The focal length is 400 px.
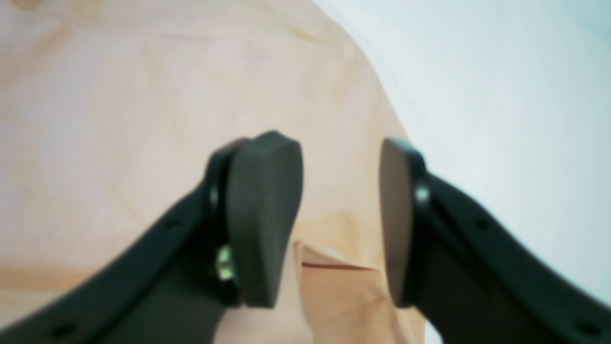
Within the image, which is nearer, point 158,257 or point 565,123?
point 158,257

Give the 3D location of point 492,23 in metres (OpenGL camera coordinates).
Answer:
(0.141, 0.111, -0.293)

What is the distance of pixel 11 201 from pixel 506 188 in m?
0.297

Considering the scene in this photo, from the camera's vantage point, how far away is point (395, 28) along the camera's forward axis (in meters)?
0.279

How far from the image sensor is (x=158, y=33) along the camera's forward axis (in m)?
0.256

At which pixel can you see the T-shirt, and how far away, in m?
(44, 107), 0.231 m

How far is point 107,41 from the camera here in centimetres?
24.9

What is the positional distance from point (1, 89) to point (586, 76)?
1.281ft

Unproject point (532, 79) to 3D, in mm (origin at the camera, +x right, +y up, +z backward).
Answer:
(170, 69, -289)

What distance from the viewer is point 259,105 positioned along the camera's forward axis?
0.250m

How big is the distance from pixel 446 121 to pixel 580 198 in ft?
0.373

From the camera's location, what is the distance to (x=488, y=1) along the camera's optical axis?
297 millimetres

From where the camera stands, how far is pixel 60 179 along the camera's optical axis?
223 millimetres

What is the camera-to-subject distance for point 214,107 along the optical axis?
0.810 ft

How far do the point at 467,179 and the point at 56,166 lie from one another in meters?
0.248

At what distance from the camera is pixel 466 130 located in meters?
0.271

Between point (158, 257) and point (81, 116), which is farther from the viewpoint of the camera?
point (81, 116)
